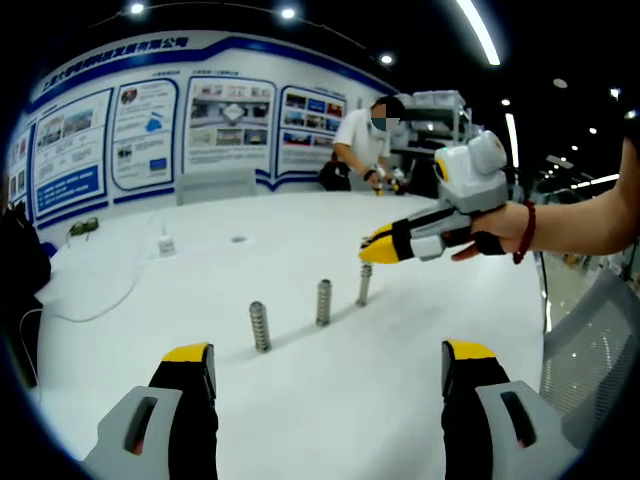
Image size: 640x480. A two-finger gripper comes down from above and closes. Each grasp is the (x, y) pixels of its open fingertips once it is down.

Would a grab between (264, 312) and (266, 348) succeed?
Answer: Yes

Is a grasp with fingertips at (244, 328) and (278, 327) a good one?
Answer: Yes

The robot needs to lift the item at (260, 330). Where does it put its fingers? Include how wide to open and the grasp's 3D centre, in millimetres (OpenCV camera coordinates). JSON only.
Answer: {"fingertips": [[247, 319], [274, 339]], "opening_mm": 40, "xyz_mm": [-62, 81, 187]}

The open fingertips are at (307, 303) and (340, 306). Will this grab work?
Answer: Yes

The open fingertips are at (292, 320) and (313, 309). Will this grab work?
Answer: No

